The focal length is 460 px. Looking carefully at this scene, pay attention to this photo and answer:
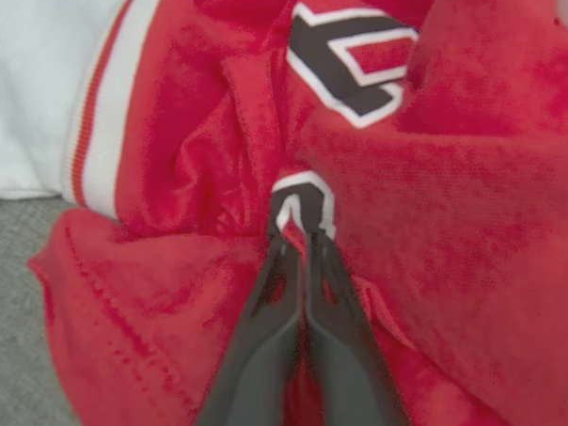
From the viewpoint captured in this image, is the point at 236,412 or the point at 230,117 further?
the point at 230,117

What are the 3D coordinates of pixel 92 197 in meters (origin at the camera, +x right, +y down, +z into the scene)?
(-0.046, -0.004, 0.112)

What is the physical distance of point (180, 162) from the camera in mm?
114

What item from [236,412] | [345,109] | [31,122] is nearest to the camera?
[236,412]

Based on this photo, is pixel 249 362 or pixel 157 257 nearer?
pixel 249 362

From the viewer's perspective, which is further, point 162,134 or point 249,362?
point 162,134

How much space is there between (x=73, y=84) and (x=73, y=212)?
3.8 centimetres

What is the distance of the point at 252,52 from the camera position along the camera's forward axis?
113 millimetres

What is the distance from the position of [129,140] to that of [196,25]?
0.03 meters

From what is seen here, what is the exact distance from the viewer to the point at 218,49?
110mm

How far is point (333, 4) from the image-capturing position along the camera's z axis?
0.361 feet

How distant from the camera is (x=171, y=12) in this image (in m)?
0.11

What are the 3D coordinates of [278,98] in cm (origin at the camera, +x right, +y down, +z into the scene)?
(-0.1, -2.8, 11.1)

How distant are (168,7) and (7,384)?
10.1cm

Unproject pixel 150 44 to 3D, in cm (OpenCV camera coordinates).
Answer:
(-3.1, -4.0, 10.8)

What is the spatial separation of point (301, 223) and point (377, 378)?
0.04 m

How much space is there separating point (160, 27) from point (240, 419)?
8.8 cm

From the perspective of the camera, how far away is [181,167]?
114 millimetres

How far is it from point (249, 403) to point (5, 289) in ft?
0.30

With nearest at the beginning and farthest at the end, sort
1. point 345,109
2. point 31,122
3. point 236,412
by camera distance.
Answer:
point 236,412
point 345,109
point 31,122

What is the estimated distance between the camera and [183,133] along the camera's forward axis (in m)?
0.11

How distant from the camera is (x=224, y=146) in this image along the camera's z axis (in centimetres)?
11.4

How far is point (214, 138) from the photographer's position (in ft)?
0.38
